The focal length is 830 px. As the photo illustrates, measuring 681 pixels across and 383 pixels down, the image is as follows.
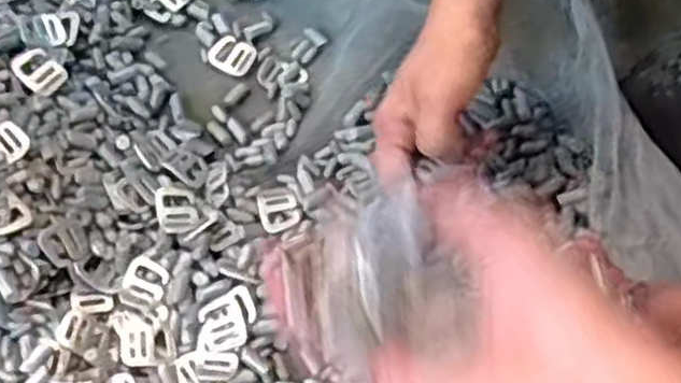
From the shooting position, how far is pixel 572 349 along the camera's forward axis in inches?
10.39

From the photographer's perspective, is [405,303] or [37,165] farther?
[37,165]

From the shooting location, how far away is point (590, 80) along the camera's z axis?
52.8 cm

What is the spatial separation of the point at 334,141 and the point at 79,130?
0.570 ft

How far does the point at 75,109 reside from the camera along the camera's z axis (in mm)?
559

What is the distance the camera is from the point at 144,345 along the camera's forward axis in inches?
19.55

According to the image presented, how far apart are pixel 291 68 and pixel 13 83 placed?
194 mm

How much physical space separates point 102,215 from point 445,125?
8.85 inches

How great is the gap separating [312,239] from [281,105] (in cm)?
10.9

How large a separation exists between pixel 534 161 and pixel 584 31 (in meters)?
0.087

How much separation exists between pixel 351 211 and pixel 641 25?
0.877 feet

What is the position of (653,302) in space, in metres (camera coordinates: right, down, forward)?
(0.140, 0.050, 0.385)

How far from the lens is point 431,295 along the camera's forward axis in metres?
0.312

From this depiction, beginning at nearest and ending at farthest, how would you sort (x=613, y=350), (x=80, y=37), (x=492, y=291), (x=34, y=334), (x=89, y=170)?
(x=613, y=350) → (x=492, y=291) → (x=34, y=334) → (x=89, y=170) → (x=80, y=37)

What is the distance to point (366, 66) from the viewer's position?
1.952 ft

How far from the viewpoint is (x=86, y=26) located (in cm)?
60.1

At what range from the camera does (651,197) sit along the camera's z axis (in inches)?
19.66

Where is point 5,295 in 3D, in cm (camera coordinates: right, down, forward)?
(-19.3, 6.0, 46.3)

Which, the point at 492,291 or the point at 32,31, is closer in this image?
the point at 492,291

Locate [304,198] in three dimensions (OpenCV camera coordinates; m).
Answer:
(-0.024, 0.005, 0.558)

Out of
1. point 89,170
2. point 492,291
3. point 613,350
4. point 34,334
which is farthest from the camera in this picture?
point 89,170

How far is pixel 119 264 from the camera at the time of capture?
51.3 centimetres

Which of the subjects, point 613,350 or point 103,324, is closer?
point 613,350
